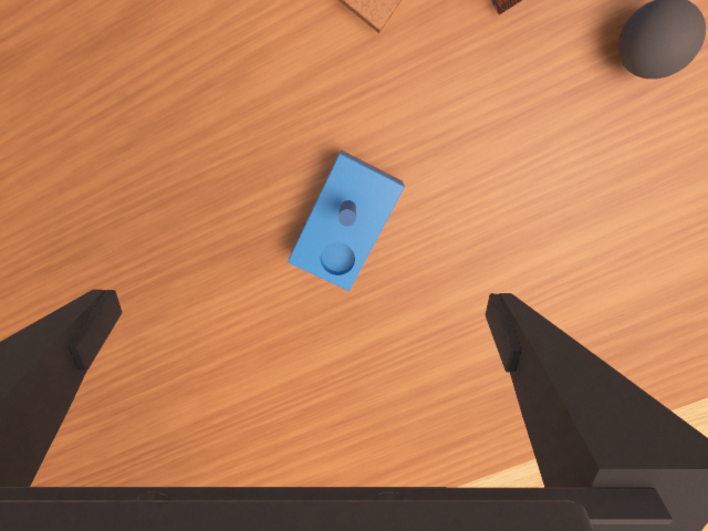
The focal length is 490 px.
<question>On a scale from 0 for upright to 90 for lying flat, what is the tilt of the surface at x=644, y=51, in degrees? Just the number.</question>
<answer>38</answer>
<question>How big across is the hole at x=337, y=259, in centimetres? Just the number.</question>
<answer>2.1</answer>
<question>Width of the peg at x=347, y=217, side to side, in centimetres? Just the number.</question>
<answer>0.9</answer>
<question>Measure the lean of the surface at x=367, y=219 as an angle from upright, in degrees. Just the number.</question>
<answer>90</answer>
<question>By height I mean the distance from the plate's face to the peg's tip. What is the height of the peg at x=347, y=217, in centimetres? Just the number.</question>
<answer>2.5</answer>
